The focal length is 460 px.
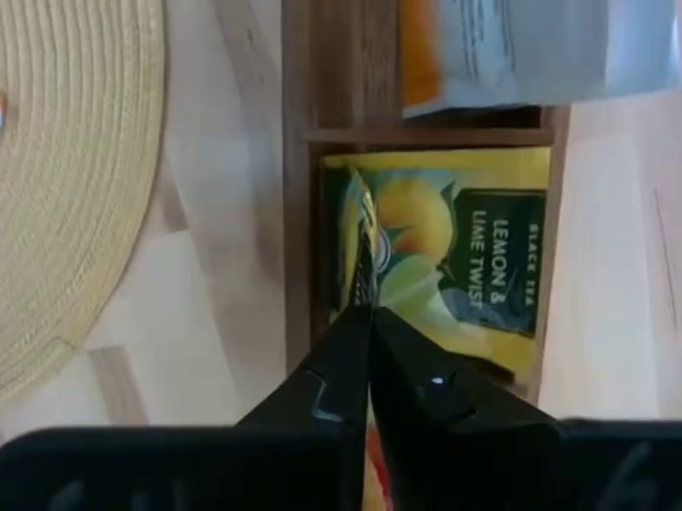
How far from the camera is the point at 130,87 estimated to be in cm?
17.6

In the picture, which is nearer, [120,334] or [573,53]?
[573,53]

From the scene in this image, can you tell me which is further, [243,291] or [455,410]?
[243,291]

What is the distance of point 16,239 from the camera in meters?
0.192

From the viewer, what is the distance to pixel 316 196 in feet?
0.584

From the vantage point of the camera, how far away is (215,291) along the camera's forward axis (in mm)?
194

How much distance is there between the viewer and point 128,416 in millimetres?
210

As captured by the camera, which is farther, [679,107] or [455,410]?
[679,107]

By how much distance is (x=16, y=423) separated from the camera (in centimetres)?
21.4

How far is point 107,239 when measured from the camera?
19.0cm

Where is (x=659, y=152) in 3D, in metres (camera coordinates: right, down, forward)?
(0.118, -0.038, 0.172)

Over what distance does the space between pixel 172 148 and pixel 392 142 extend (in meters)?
0.087

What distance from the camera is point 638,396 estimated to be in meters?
0.193

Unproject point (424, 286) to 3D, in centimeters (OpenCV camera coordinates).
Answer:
(2.6, 1.0, 14.7)

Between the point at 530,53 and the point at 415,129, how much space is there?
5.7 centimetres

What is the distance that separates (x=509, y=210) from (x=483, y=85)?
0.035m

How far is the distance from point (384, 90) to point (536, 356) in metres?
0.105
